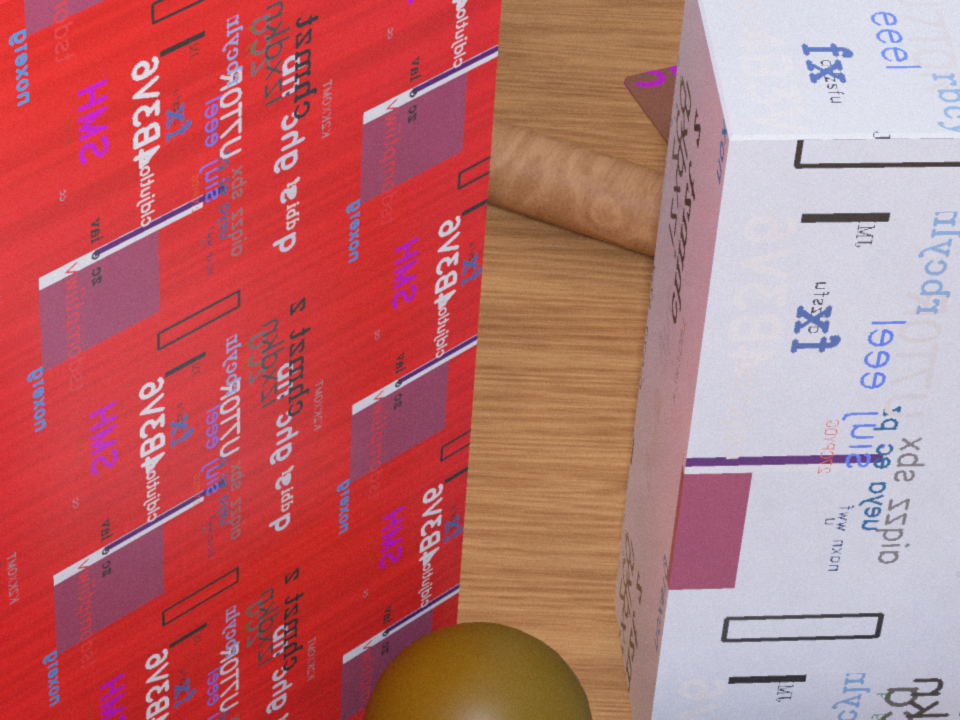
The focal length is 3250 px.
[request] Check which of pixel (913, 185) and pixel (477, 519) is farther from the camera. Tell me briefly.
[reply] Pixel (477, 519), I'd say.
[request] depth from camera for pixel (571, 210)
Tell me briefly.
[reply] It's 37.9 inches away.
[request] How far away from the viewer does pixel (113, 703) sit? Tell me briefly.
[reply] That's 28.5 inches.
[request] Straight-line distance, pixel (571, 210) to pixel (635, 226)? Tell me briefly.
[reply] It comes to 0.8 inches.
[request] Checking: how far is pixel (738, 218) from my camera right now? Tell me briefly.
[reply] The depth is 27.4 inches.
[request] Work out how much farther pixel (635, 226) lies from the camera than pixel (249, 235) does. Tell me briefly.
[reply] My estimate is 11.5 inches.
